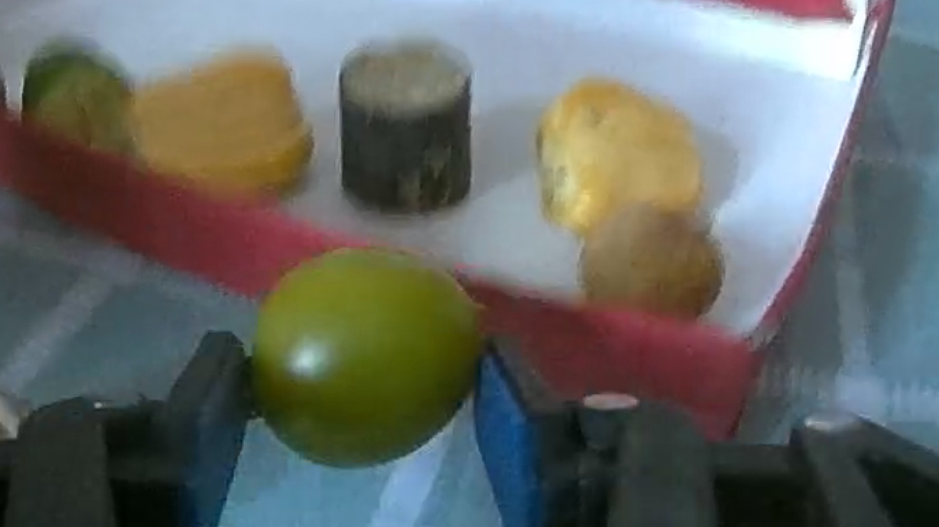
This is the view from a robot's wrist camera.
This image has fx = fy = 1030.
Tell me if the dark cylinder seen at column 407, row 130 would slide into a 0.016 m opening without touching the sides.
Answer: No
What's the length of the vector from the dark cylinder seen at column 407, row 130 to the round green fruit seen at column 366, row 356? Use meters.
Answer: 0.125
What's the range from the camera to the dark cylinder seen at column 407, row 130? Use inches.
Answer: 9.9
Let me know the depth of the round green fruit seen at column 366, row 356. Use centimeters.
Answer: 13.1
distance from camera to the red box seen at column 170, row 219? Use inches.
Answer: 9.3
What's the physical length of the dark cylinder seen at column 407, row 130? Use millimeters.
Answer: 46
